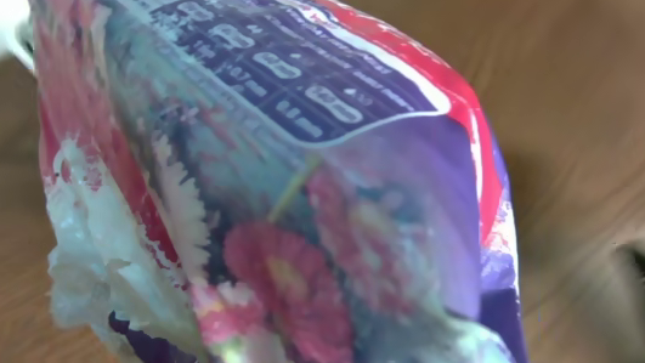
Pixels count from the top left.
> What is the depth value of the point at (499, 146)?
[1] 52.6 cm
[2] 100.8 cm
[1] 52.6 cm
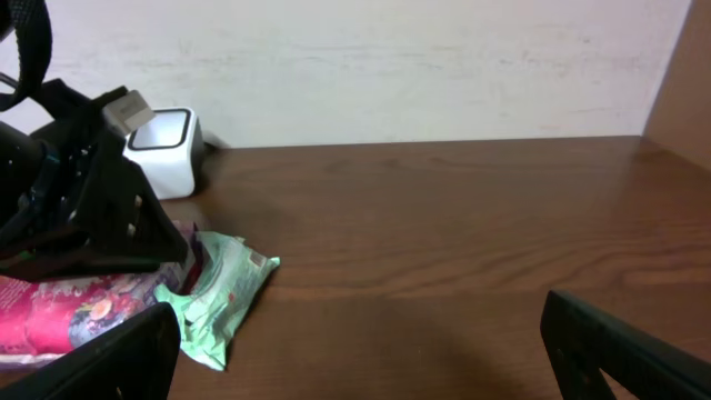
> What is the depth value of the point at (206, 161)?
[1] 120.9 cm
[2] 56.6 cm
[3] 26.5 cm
[2] 56.6 cm
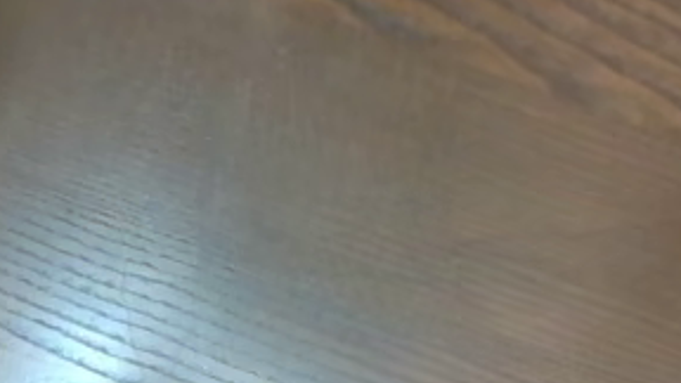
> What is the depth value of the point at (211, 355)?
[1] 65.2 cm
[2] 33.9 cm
[2] 33.9 cm
